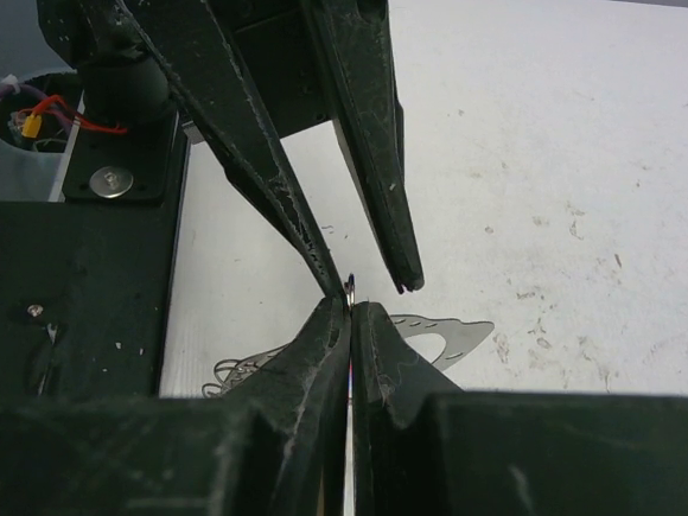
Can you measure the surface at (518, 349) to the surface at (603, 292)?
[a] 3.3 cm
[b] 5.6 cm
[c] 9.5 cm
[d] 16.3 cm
c
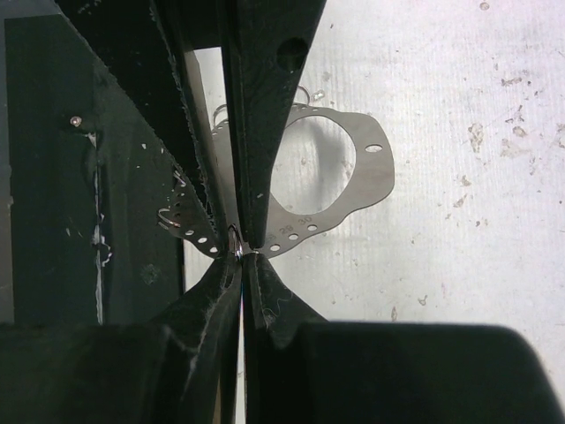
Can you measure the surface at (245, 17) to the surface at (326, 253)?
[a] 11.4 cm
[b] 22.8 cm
b
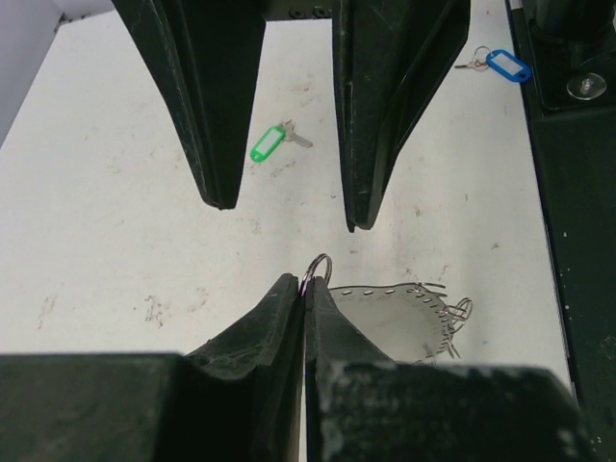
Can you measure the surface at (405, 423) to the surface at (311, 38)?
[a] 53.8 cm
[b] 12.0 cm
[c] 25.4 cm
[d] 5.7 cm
a
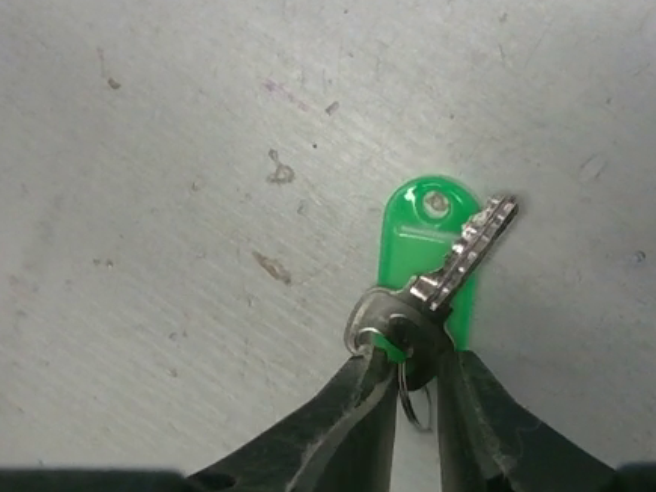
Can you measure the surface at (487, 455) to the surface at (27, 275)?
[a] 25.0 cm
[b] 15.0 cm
b
